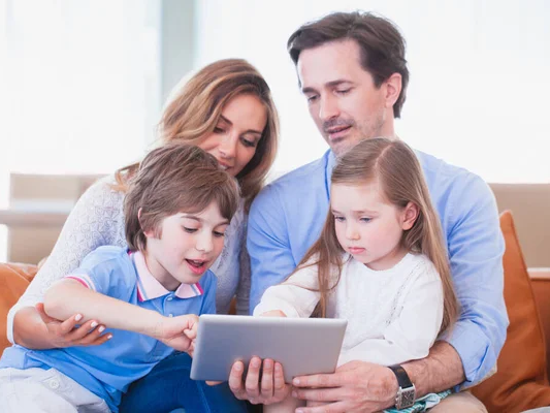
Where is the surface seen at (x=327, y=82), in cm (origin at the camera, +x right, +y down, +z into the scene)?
(14, -34, 191)

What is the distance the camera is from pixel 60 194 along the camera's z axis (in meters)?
2.44

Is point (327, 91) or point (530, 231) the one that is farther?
point (530, 231)

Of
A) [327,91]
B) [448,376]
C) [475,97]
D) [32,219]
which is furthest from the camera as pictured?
[475,97]

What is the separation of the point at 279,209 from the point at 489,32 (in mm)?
2764

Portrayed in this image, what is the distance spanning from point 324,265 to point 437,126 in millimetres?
2718

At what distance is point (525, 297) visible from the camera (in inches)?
79.3

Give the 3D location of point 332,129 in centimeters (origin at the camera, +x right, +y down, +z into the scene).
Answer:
(16, -21, 193)

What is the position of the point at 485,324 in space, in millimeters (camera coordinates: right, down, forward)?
(505, 284, 1704)

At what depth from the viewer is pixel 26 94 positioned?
13.6 ft

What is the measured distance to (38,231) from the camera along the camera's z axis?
2.36 metres

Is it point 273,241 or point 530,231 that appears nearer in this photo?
point 273,241

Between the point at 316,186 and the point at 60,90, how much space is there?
8.86 ft

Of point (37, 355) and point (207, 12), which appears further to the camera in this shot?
point (207, 12)

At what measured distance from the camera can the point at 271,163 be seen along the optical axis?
208 centimetres

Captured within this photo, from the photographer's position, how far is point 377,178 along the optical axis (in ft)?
5.28

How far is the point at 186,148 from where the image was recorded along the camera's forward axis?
166 centimetres

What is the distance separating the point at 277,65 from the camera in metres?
4.32

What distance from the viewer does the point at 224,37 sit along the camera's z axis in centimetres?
438

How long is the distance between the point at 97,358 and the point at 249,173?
0.74m

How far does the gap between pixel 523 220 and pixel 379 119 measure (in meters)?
0.89

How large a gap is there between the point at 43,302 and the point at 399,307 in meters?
0.78

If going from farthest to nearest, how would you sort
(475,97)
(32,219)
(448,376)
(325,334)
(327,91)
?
(475,97)
(32,219)
(327,91)
(448,376)
(325,334)
